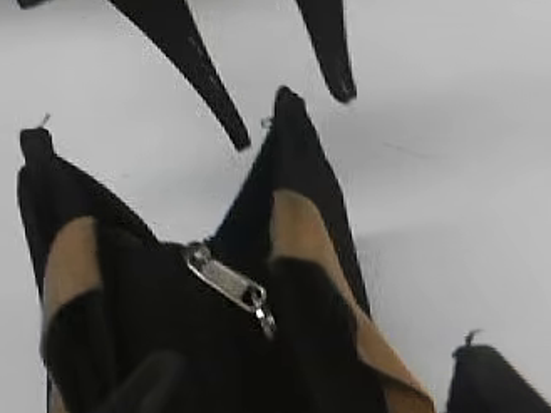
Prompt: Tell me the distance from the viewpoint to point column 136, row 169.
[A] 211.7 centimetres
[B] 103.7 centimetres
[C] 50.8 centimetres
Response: C

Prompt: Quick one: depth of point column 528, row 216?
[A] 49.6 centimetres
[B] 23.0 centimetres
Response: A

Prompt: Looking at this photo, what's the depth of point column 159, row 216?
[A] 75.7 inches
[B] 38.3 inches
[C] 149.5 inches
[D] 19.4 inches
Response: D

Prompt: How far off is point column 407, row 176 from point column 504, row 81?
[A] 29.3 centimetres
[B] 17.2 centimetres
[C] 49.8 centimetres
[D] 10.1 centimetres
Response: D

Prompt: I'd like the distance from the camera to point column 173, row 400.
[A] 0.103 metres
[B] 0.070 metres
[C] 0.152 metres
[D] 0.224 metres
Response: A

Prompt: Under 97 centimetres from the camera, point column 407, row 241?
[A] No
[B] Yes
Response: B

